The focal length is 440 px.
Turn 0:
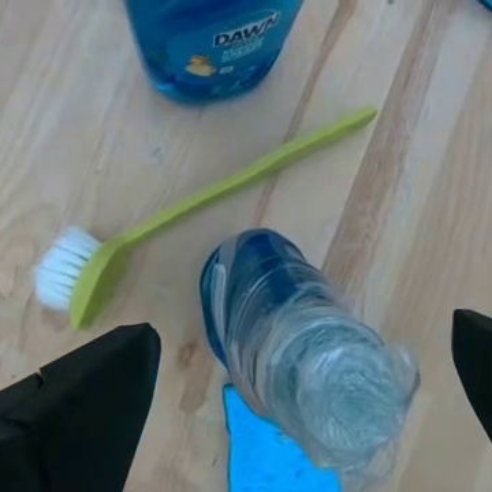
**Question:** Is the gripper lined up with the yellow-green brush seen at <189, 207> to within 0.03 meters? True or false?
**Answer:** False.

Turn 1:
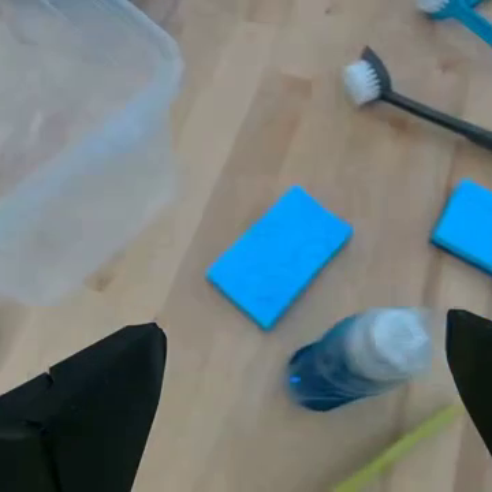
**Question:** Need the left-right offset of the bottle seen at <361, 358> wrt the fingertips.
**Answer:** About 0.030 meters right, I think.

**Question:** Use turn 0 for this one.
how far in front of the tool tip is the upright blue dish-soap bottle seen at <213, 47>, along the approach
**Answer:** That'd be 0.101 meters.

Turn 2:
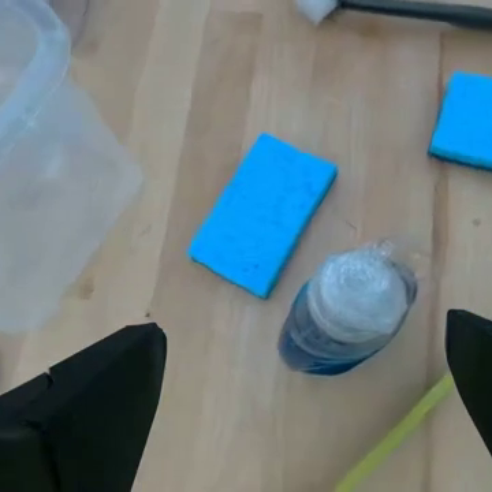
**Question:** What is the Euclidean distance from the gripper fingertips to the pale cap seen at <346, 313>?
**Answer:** roughly 0.025 meters

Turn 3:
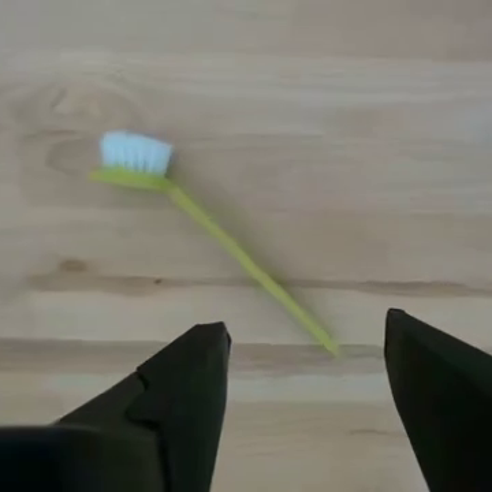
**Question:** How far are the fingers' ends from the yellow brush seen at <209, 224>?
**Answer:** Approximately 0.192 meters.

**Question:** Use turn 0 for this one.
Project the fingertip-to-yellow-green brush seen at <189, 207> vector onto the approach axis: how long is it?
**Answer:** Roughly 0.124 meters ahead of the tips.

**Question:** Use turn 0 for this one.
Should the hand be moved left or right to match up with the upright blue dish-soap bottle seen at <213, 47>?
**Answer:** My answer: left.

